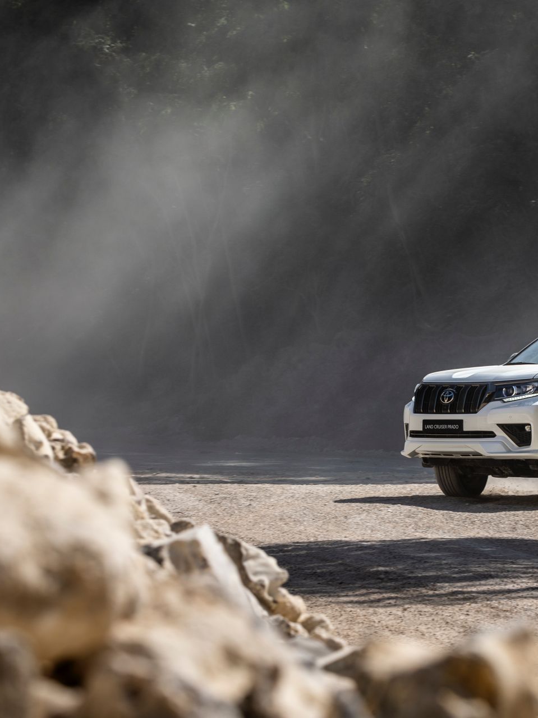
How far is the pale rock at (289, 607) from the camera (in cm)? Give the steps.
Edges: (273, 595), (307, 614)
Actual size ≈ 13.4 cm
Size in the image = √((307 − 273)² + (614 − 595)²) = 39 px
Focal length ≈ 2260 px
Distance from the camera = focal length × actual size / size in the image = 2260 × 13.4 / 39 = 776.5 cm
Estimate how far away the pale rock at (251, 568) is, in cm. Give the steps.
Edges: (215, 534), (275, 601)
Actual size ≈ 31.4 cm
Size in the image = √((275 − 215)² + (601 − 534)²) = 90 px
Distance from the camera = focal length × actual size / size in the image = 2260 × 31.4 / 90 = 788.5 cm
